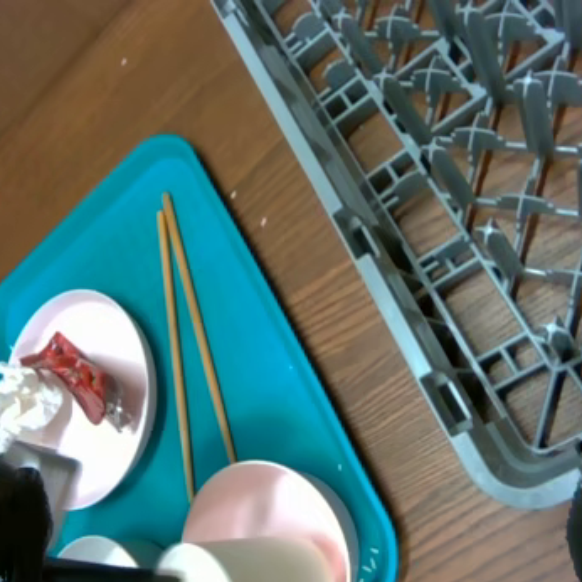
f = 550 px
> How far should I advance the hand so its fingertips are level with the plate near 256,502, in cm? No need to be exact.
20 cm
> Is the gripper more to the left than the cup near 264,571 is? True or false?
false
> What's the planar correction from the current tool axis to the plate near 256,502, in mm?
34 mm left and 196 mm down
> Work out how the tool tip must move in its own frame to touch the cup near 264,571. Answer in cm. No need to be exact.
2 cm left, 18 cm down and 13 cm forward
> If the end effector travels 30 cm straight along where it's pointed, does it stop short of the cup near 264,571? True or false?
false
